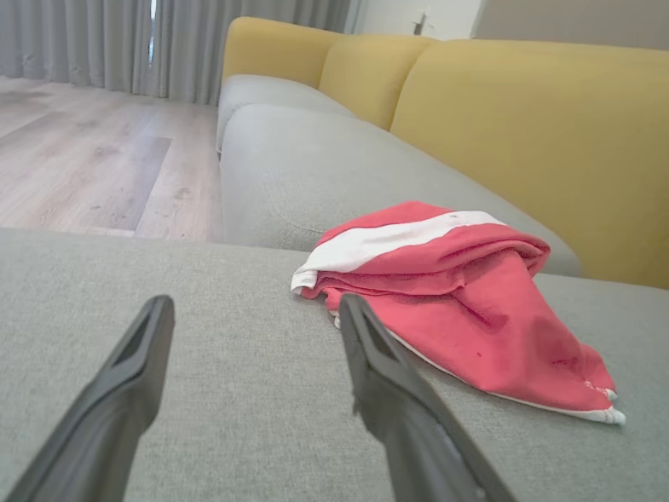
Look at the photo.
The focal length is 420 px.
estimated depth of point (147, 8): 10 feet.
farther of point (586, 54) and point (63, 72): Point (63, 72).
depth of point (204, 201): 5 feet.
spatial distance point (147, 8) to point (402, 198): 10 feet.
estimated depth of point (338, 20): 11 feet.
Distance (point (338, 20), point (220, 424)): 12 feet.
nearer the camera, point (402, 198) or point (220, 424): Point (220, 424).
